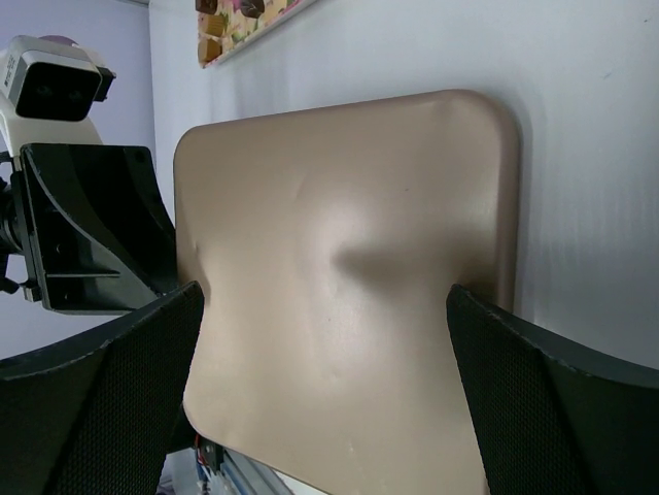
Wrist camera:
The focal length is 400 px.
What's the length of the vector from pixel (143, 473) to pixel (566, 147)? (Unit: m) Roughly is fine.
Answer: About 0.16m
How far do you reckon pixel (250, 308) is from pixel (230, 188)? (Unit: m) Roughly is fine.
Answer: About 0.06m
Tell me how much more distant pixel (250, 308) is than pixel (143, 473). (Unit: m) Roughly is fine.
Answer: About 0.10m
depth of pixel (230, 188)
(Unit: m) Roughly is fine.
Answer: About 0.21m
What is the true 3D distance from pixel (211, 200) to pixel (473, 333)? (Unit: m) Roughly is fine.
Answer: About 0.15m
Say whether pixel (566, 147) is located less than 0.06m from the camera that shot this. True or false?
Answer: False
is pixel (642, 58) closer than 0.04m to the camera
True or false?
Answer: False
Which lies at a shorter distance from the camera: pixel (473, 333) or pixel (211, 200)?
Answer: Pixel (473, 333)
